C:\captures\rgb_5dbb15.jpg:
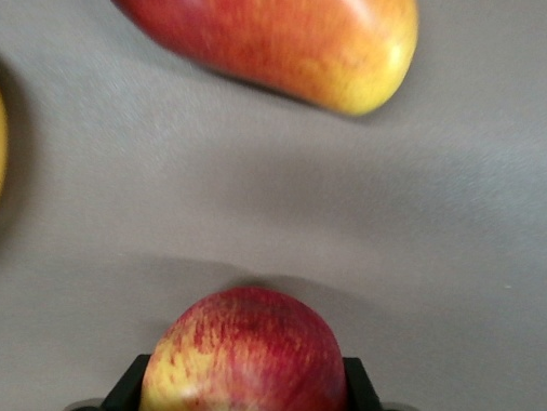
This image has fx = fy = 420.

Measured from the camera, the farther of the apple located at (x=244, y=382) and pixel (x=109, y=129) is pixel (x=109, y=129).
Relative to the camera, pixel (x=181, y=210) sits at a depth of 7 in.
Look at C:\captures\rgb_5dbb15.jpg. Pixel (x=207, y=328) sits 5 in from the camera.
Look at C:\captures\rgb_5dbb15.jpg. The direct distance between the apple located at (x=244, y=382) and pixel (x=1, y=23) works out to 7 in.
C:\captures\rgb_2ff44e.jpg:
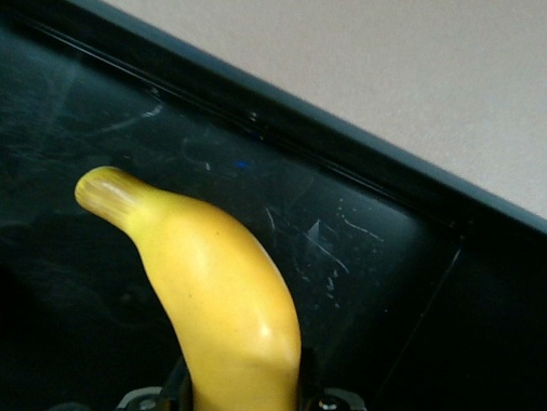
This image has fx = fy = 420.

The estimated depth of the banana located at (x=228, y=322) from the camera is 5 in.
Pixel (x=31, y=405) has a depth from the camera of 9 in.
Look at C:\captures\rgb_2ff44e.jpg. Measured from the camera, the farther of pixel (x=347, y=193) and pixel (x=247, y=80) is pixel (x=347, y=193).
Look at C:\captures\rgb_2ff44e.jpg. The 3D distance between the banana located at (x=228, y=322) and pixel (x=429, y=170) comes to 3 in.
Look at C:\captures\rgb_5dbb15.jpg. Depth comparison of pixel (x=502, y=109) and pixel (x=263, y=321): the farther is pixel (x=502, y=109).
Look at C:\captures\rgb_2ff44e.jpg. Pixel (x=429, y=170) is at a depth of 5 in.
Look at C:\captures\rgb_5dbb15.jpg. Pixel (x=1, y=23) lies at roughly 7 in from the camera.
